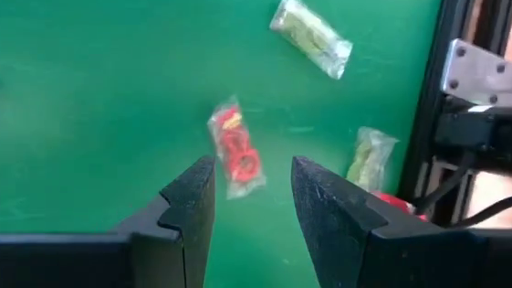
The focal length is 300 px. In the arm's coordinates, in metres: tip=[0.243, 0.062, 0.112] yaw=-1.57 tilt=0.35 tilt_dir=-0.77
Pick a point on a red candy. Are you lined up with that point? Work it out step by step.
Red candy: pixel (234, 149)
Spot straight below the gripper: (207, 128)
Offset right in the picture ~ 0.020 m
Offset up in the picture ~ -0.016 m
Picture right, in the arm's axes = (cos(yaw), sin(yaw)) = (cos(-1.57), sin(-1.57)) = (0.001, -1.000)
Picture up, in the arm's axes = (-sin(yaw), cos(yaw)) = (1.000, 0.001)
Move = offset right * picture right + offset up * picture up = 0.020 * (0.001, -1.000) + (-0.016) * (1.000, 0.001) = (-0.016, -0.020) m
Target = tip + move = (0.243, 0.062) + (-0.016, -0.020) = (0.227, 0.042) m
Length of the move = sqrt((-0.016)**2 + (-0.020)**2) = 0.026 m
Lined up (within 0.02 m)? 0.026 >= 0.02, so no
